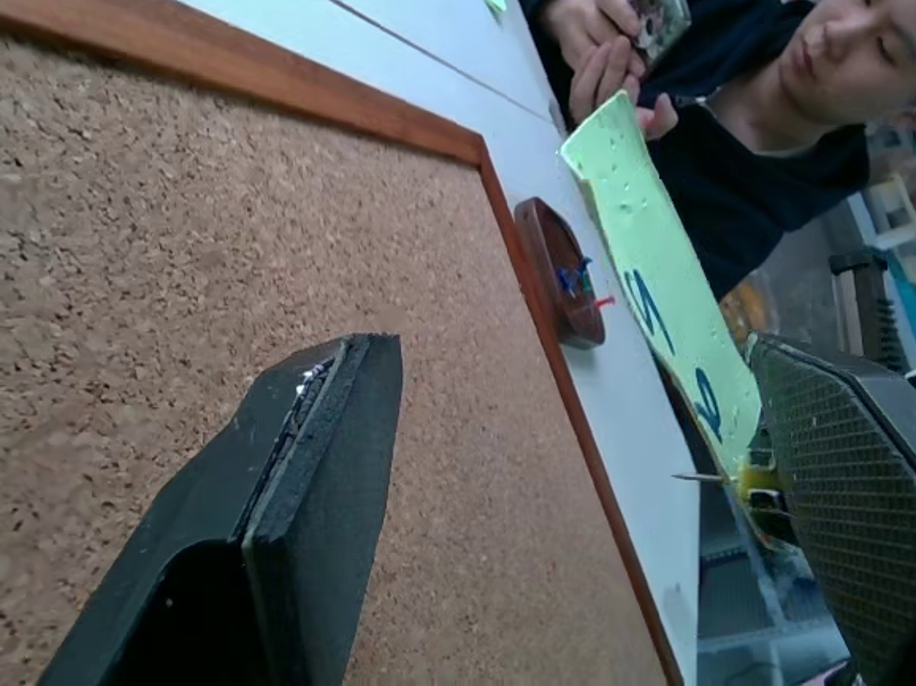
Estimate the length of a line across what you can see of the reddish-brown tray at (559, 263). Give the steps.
True size ≈ 9.8 cm
Opposite edges: (535, 197), (591, 347)
Apparent size = √((591 - 535)² + (347 - 197)²) = 160 px
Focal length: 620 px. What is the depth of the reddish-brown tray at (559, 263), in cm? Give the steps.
Depth = focal length × true size / apparent size = 620 × 9.8 / 160 = 38.0 cm
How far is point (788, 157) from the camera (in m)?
0.794
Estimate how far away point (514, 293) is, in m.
0.286
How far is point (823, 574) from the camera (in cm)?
7.9
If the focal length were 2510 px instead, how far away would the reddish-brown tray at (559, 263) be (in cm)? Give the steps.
Depth = focal length × true size / apparent size = 2510 × 9.8 / 160 = 153.7 cm
